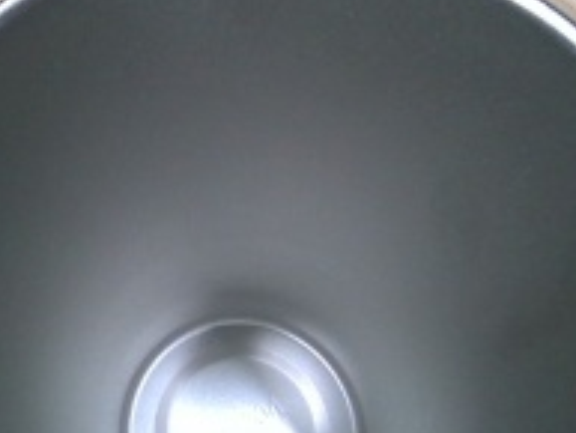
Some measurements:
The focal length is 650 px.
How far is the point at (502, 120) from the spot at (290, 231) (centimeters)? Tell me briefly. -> roughly 4.5 centimetres
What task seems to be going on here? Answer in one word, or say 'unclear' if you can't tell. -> Unclear
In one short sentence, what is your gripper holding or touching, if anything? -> No gripper fingers are visible, so I can't tell whether it is holding or touching anything.
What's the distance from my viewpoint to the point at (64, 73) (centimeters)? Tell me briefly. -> I'd say 8.1 centimetres.
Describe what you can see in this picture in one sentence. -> A smooth dark grey surface with a bright, curved rim at the upper corners fills most of the view, with a shiny, round silver metal piece at the bottom.
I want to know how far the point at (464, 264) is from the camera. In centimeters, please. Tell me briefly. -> It's roughly 9.5 centimetres from the lens.
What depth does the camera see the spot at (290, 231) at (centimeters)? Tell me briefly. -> Somewhere near 11.8 centimetres.
